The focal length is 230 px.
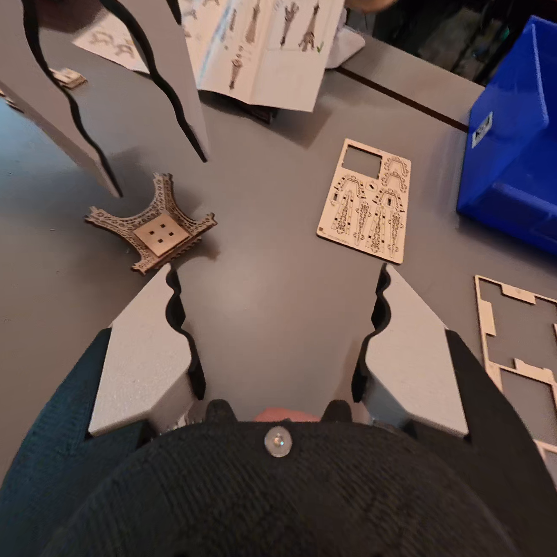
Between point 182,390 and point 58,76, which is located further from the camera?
point 58,76

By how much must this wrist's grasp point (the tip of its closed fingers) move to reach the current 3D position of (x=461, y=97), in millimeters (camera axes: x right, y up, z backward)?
(316, 299, -251)

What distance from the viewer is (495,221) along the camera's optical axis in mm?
257

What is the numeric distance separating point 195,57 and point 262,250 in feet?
0.94

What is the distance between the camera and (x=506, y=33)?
6.766ft

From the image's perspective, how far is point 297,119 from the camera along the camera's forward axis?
0.31 metres

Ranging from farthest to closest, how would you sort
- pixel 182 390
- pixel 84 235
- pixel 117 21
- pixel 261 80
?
1. pixel 117 21
2. pixel 261 80
3. pixel 84 235
4. pixel 182 390

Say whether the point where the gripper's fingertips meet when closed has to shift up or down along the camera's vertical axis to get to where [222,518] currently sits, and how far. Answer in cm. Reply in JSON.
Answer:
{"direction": "down", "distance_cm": 5.5}

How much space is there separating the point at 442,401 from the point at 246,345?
140 mm

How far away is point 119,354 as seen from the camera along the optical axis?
0.07 metres

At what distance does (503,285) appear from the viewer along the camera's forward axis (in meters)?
0.24

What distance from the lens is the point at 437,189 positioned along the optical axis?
29.2 cm

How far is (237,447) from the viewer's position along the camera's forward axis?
0.159ft

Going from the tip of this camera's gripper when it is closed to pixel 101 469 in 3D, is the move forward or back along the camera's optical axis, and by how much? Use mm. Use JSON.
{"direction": "back", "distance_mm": 104}

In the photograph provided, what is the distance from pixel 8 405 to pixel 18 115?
0.29 m

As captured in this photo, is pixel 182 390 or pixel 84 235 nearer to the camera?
pixel 182 390

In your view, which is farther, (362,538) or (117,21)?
(117,21)

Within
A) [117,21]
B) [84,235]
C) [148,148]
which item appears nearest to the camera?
[84,235]

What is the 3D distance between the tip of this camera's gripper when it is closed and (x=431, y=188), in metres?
0.26

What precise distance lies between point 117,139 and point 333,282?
0.28 m

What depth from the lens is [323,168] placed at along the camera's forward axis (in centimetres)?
28.0

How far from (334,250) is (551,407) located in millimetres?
219

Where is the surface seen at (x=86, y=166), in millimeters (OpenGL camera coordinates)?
(-108, 63, -131)

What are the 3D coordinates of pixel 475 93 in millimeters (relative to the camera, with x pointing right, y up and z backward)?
(352, 330, -417)

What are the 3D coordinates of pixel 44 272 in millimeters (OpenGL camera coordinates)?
(-184, 5, -184)

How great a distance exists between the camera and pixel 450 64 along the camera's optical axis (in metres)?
2.09

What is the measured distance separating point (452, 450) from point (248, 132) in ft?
1.08
